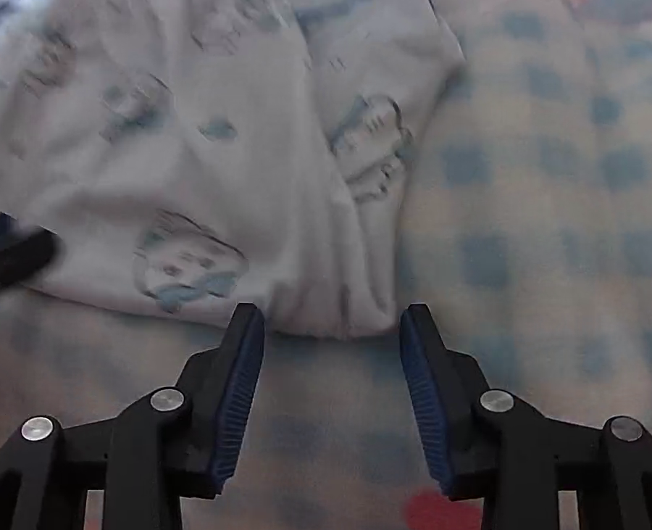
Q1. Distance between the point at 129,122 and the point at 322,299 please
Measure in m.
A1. The direct distance between the point at 129,122 and the point at 322,299 works out to 0.107 m.

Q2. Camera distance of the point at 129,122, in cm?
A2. The point at 129,122 appears at a camera distance of 15.5 cm.

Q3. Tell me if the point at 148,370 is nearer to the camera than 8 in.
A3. Yes.

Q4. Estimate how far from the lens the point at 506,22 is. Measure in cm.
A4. The range from the camera to the point at 506,22 is 13.8 cm.

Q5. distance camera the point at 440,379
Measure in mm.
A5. In this image, the depth of the point at 440,379 is roughly 85 mm.

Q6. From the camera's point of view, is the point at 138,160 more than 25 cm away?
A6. No.

